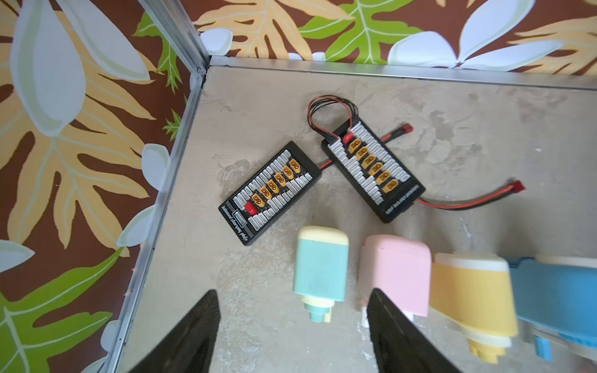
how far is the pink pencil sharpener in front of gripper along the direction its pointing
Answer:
Roughly 8.1cm.
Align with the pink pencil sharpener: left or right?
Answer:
Right.
